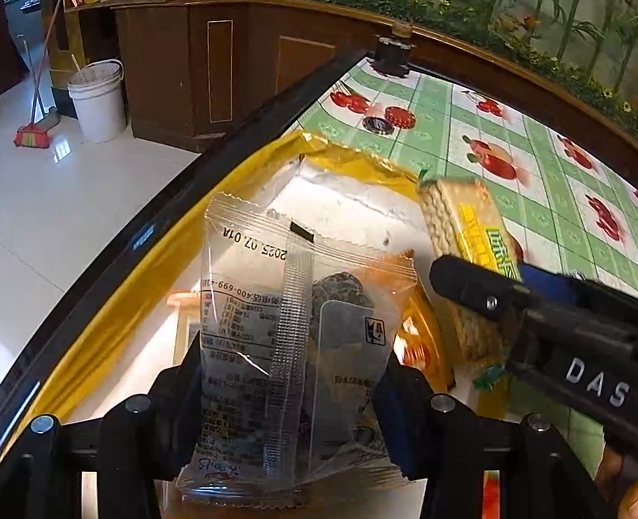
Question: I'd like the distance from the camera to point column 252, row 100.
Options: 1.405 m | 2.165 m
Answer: 1.405 m

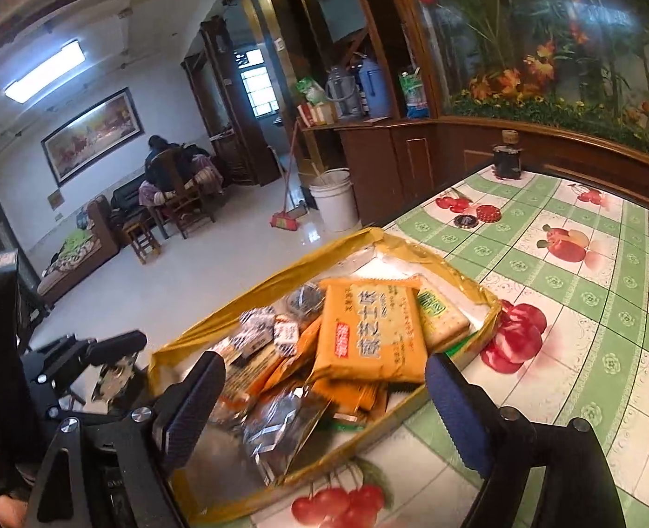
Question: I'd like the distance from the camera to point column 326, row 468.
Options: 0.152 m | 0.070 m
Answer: 0.152 m

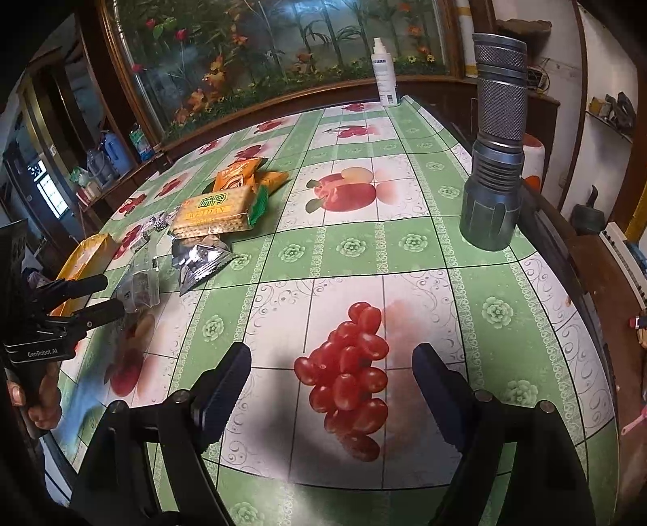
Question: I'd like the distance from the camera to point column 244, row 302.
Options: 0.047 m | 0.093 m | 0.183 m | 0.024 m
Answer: 0.183 m

